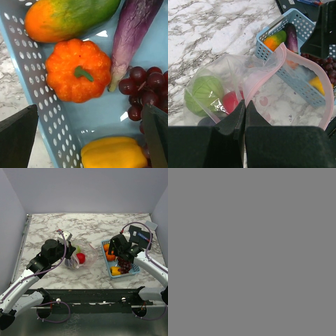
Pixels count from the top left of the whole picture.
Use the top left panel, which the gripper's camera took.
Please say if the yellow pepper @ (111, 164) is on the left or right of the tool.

Right

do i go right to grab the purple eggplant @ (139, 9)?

Yes

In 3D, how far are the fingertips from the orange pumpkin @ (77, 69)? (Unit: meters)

0.08 m

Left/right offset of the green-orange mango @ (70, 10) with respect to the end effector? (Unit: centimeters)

2 cm left

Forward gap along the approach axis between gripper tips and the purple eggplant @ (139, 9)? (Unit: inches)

5 in

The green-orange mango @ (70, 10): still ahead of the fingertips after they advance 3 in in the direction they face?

Yes

